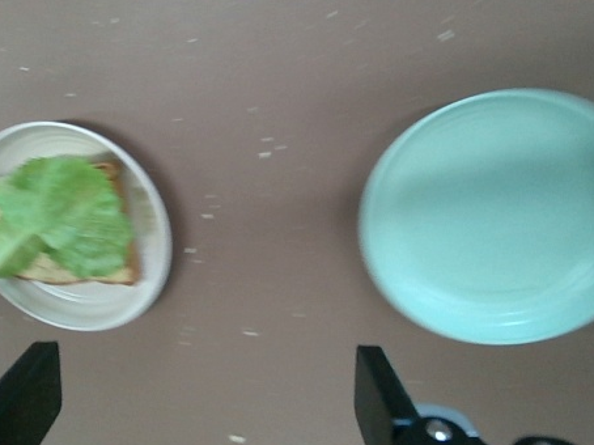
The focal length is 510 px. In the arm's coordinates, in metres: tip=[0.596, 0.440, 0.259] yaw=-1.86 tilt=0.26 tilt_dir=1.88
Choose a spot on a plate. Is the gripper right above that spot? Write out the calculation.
Plate: at (509, 212)
Going straight down, the gripper lands at: (300, 163)
Error right in the image ~ 0.160 m
Error up in the image ~ -0.031 m
Image right, in the arm's axes = (cos(yaw), sin(yaw)) = (cos(-1.86), sin(-1.86)) = (-0.285, -0.958)
Image up, in the arm's axes = (-sin(yaw), cos(yaw)) = (0.958, -0.285)
Move = error right * image right + error up * image up = 0.160 * (-0.285, -0.958) + (-0.031) * (0.958, -0.285) = (-0.075, -0.144) m
Target = tip + move = (0.596, 0.440) + (-0.075, -0.144) = (0.521, 0.296) m
Length of the move = sqrt((-0.075)**2 + (-0.144)**2) = 0.162 m
Lined up (within 0.02 m)? 0.162 >= 0.02, so no
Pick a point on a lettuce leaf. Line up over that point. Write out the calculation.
Lettuce leaf: at (58, 203)
Going straight down, the gripper lands at: (300, 163)
Error right in the image ~ -0.196 m
Error up in the image ~ -0.032 m
Image right, in the arm's axes = (cos(yaw), sin(yaw)) = (cos(-1.86), sin(-1.86)) = (-0.285, -0.958)
Image up, in the arm's axes = (-sin(yaw), cos(yaw)) = (0.958, -0.285)
Move = error right * image right + error up * image up = -0.196 * (-0.285, -0.958) + (-0.032) * (0.958, -0.285) = (0.025, 0.197) m
Target = tip + move = (0.596, 0.440) + (0.025, 0.197) = (0.621, 0.637) m
Length of the move = sqrt(0.025**2 + 0.197**2) = 0.199 m
Lined up to begin with (within 0.02 m)? 0.199 >= 0.02, so no
